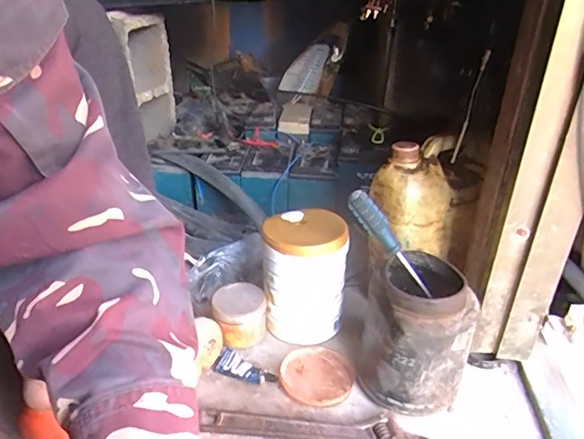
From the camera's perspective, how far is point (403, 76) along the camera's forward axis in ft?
3.854

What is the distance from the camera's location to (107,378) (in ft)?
0.869

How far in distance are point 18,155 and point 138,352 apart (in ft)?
0.441

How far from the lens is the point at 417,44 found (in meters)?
1.034

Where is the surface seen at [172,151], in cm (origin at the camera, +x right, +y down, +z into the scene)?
(-26.1, -14.7, 104.3)

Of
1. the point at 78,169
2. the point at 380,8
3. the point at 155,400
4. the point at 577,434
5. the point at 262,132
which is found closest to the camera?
the point at 155,400

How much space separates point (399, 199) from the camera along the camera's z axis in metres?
0.714

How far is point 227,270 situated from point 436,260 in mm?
378

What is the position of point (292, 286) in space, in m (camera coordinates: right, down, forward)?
(0.000, 0.096, 0.697)

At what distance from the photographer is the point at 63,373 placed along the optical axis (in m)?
0.273

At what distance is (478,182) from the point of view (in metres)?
0.785

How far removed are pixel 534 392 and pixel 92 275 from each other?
599 millimetres

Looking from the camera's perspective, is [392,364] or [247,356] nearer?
[392,364]

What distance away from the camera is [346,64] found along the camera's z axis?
4.996 feet

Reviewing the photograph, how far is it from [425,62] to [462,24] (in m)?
0.186

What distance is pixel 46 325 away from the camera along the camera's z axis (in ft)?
0.926

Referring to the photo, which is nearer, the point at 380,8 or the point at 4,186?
the point at 4,186

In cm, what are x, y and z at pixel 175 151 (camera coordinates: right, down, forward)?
(-25.3, -14.7, 104.2)

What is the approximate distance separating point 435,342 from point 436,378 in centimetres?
6.9

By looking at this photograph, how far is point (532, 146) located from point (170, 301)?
448 mm

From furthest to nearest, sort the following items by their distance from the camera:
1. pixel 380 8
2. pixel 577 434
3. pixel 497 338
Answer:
pixel 380 8, pixel 497 338, pixel 577 434

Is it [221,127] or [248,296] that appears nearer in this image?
[248,296]

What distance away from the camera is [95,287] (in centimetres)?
30.0
